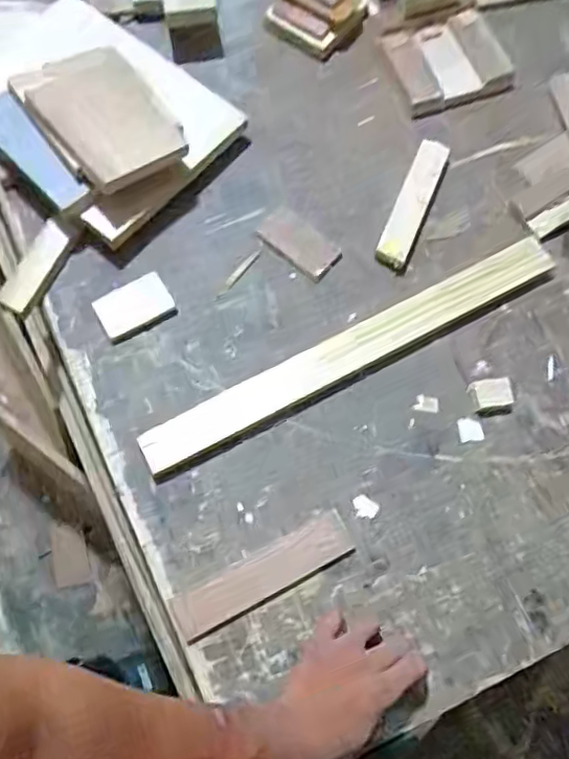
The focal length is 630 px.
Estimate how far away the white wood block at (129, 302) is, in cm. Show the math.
Edges: (99, 323), (168, 289)
Real size ≈ 8.0 cm
Apparent size = sqrt((168 - 99)^2 + (323 - 289)^2) = 77 px
Depth = focal length * real size / apparent size = 630 * 8.0 / 77 = 65.5 cm
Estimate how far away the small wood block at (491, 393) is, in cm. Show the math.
Edges: (468, 391), (511, 385)
Real size ≈ 4.4 cm
Apparent size = sqrt((511 - 468)^2 + (391 - 385)^2) = 43 px
Depth = focal length * real size / apparent size = 630 * 4.4 / 43 = 64.5 cm
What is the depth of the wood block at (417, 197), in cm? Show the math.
Edges: (438, 141), (386, 267)
Real size ≈ 14.9 cm
Apparent size = sqrt((438 - 386)^2 + (267 - 141)^2) = 136 px
Depth = focal length * real size / apparent size = 630 * 14.9 / 136 = 69.0 cm
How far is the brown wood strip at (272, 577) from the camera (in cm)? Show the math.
Edges: (176, 624), (347, 528)
Real size ≈ 18.2 cm
Apparent size = sqrt((347 - 176)^2 + (624 - 528)^2) = 196 px
Depth = focal length * real size / apparent size = 630 * 18.2 / 196 = 58.5 cm
